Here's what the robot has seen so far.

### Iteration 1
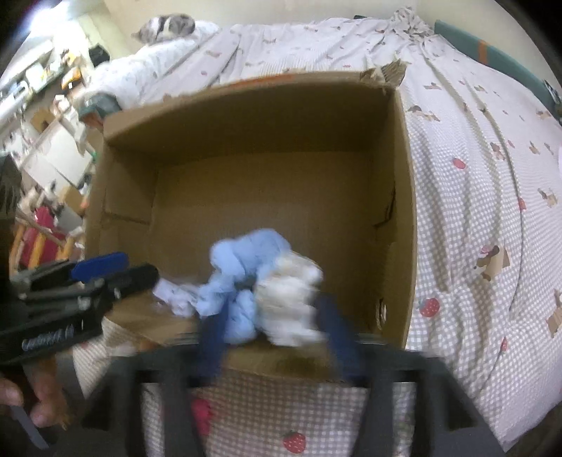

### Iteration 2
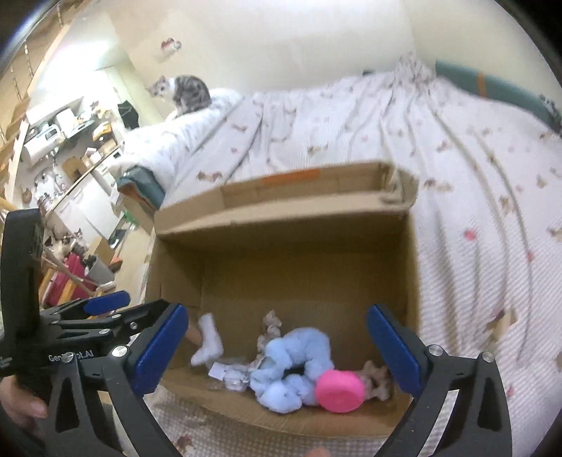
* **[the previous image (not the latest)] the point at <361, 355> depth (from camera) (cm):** 7.1
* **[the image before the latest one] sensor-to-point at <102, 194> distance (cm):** 17.5
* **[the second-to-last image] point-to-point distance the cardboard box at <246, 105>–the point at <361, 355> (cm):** 17.3
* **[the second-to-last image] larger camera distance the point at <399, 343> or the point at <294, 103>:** point at <294, 103>
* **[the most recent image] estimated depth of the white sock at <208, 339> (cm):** 26.0
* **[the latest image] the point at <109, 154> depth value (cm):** 202.9
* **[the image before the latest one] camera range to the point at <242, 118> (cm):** 15.8
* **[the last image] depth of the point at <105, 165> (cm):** 197.8
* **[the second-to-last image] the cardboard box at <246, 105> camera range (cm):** 14.0
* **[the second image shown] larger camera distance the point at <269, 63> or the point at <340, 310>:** point at <269, 63>
